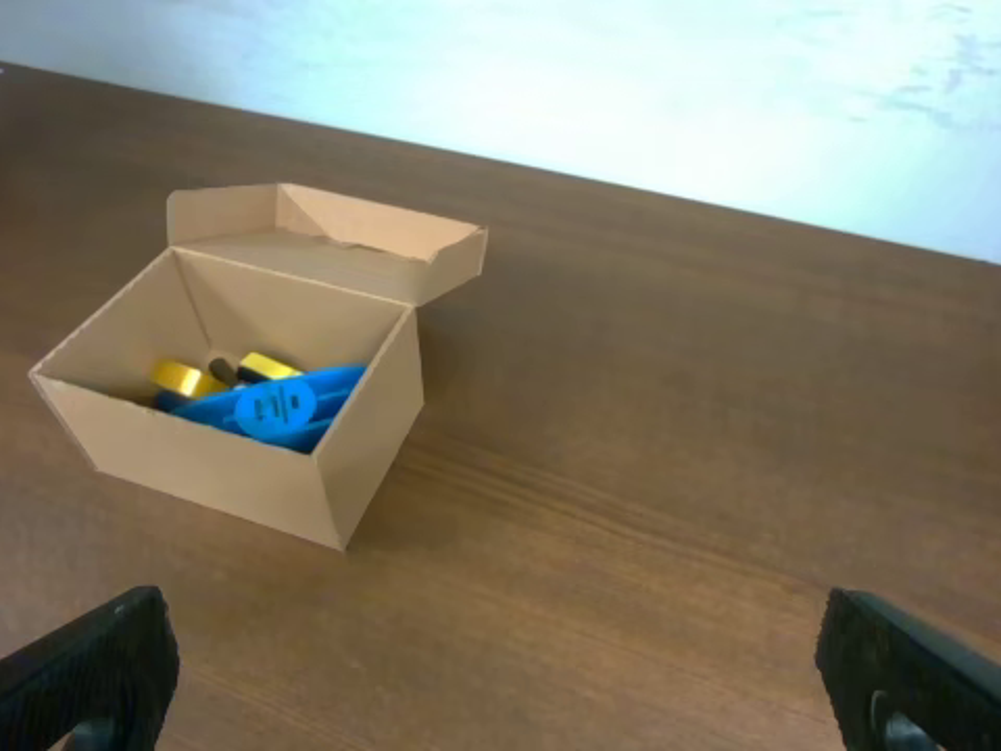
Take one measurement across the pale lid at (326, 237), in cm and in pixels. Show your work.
Physical size: about 23.3 cm
Edge pixels: (170, 201), (479, 273)
Apparent size = sqrt((479 - 170)^2 + (273 - 201)^2) = 317 px
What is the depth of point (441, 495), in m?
0.47
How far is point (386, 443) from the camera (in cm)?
46.2
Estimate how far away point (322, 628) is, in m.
0.40
